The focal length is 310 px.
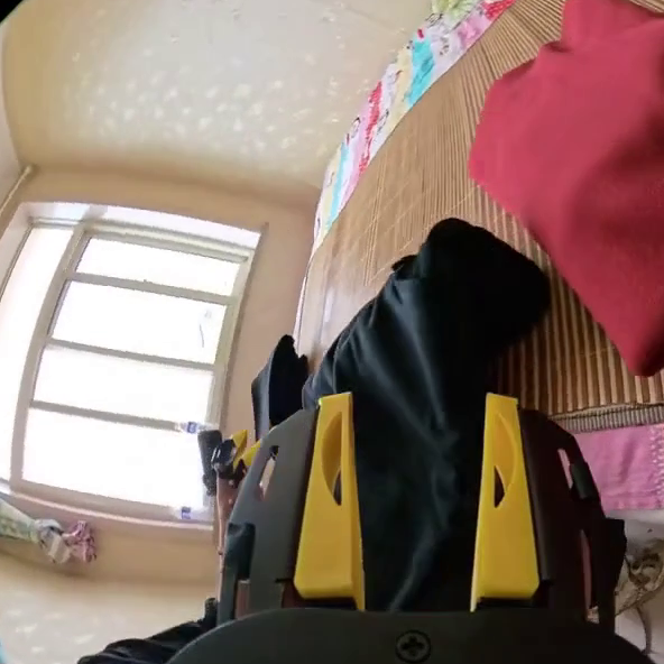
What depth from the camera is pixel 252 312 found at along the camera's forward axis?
1.837 metres

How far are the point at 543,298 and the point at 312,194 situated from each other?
2065 millimetres

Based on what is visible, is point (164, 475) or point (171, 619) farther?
point (164, 475)

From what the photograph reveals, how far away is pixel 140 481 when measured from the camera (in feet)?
4.946

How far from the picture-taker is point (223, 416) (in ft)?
5.309

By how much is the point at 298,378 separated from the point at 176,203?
1682 mm

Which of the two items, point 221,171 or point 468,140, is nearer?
point 468,140

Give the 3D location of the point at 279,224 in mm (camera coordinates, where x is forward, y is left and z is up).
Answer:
(2067, 357, 700)

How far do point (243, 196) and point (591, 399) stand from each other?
2284 mm

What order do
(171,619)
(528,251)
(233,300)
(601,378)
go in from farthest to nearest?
1. (233,300)
2. (171,619)
3. (528,251)
4. (601,378)

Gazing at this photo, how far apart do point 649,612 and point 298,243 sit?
2299 millimetres

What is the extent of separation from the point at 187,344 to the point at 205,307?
10.33 inches

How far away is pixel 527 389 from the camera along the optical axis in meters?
0.211

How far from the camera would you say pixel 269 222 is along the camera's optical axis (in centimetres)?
206.1

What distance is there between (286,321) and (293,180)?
0.910m

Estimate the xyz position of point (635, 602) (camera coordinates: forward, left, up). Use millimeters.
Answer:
(253, -586, -521)

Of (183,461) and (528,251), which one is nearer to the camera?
(528,251)

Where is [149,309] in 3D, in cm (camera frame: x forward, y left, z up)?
(189.9, 115.9, 19.0)

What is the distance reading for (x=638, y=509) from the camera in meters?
0.116

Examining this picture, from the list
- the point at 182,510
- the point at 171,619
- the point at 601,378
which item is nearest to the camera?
the point at 601,378

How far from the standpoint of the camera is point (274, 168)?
6.221 ft

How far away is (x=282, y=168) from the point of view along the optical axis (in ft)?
6.201

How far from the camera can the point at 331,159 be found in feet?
5.825
